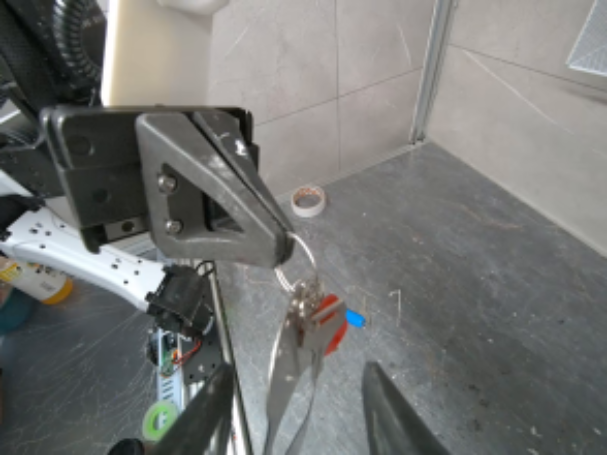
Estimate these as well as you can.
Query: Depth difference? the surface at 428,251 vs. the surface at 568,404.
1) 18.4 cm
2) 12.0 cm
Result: 1
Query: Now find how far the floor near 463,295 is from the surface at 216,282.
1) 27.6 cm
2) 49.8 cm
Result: 2
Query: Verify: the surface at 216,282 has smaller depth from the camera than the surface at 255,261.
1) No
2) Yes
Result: 1
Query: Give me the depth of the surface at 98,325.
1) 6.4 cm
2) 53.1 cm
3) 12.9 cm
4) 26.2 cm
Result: 2
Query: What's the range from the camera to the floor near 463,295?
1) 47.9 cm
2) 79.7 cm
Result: 1
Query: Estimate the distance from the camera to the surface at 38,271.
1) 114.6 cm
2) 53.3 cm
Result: 2
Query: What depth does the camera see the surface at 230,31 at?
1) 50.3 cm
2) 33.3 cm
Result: 1
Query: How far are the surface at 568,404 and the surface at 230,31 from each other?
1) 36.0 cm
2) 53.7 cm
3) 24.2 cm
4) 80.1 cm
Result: 4
